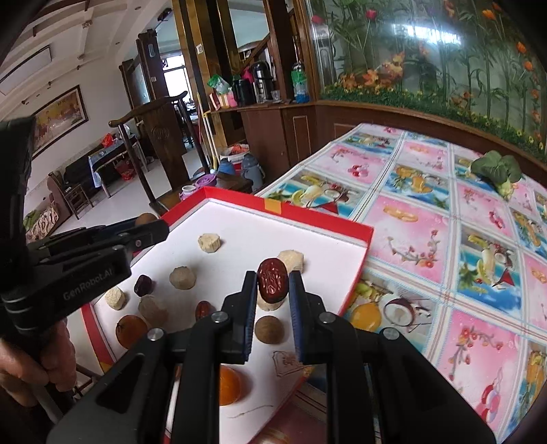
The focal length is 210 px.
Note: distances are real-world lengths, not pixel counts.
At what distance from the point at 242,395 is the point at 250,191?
91.5 cm

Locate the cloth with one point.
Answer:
(444,239)

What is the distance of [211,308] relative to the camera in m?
0.169

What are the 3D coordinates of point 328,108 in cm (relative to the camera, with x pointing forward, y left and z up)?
(121.3, -38.3, 77.9)

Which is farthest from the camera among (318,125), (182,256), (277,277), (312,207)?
(318,125)

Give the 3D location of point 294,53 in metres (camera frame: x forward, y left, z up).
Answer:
(1.185, -0.175, 1.291)

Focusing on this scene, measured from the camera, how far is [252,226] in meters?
0.264

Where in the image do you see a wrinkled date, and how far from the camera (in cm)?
[272, 280], 11.6 cm

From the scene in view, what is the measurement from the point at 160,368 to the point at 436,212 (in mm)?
346

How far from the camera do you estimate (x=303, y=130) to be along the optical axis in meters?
1.389

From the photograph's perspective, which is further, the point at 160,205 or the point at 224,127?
the point at 224,127

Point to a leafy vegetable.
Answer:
(496, 171)

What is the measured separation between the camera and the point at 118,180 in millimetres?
3140

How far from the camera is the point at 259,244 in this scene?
0.776 feet

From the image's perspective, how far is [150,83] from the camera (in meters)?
2.387

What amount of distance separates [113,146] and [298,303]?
379.5 centimetres

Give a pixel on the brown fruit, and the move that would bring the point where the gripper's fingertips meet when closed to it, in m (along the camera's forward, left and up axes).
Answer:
(145,219), offset (0.038, 0.115, 0.042)

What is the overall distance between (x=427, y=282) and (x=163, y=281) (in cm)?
28.9

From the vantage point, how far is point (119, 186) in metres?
2.919

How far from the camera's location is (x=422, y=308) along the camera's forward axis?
0.496ft

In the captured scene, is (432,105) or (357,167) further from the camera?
(432,105)
